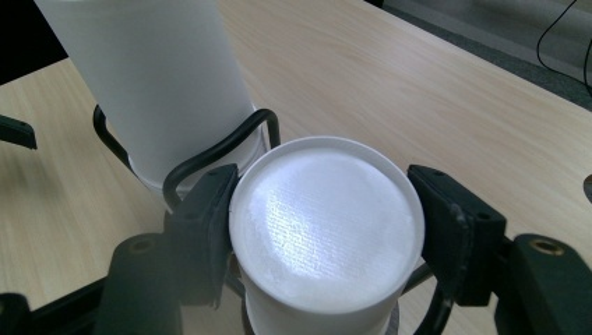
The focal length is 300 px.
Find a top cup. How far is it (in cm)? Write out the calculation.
Pixel: (326, 224)
Opposite edges: (231, 235), (423, 235)
Apparent size = 423 − 231 = 192 px
Real size ≈ 4.8 cm
Distance from the camera = focal length × real size / apparent size = 300 × 4.8 / 192 = 7.5 cm
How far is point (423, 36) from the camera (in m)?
0.394
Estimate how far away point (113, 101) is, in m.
0.115
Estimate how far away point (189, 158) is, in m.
0.135
